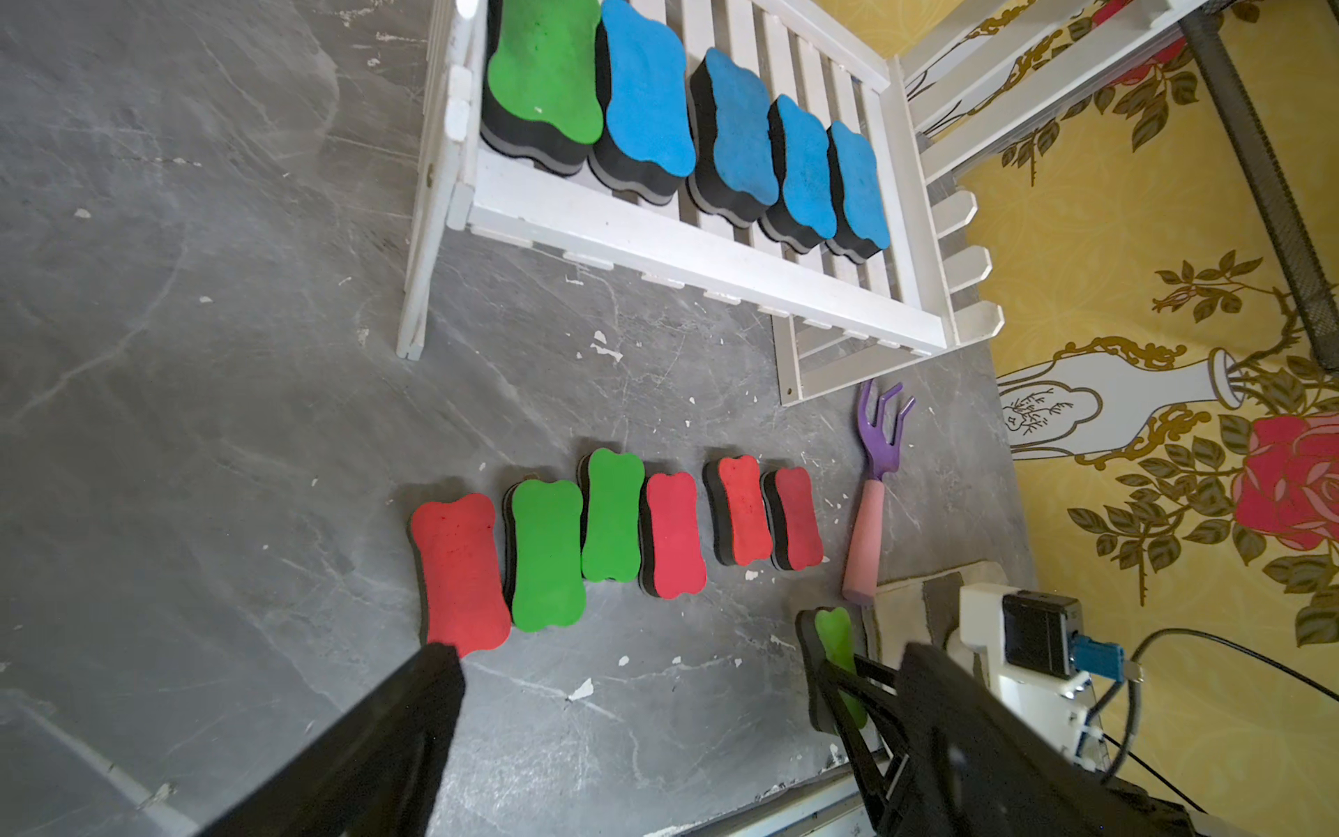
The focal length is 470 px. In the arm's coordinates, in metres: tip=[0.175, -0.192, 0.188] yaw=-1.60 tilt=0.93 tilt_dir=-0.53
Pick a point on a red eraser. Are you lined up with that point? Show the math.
Red eraser: pixel (448, 527)
Spot straight below the gripper: (487, 608)
Gap right in the picture ≈ -0.022 m
Gap up in the picture ≈ 0.035 m
Picture right, in the arm's axes = (cos(yaw), sin(yaw)) = (cos(-1.60), sin(-1.60)) = (-0.029, -1.000)
Picture up, in the arm's axes = (-sin(yaw), cos(yaw)) = (1.000, -0.029)
Move = gap right × picture right + gap up × picture up = -0.022 × (-0.029, -1.000) + 0.035 × (1.000, -0.029) = (0.036, 0.021) m
Target = tip + move = (0.175, -0.192) + (0.036, 0.021) = (0.211, -0.171) m
Distance to move = √(0.036² + 0.021²) = 0.042 m
Lined up (within 0.02 m)? 0.042 ≥ 0.02, so no
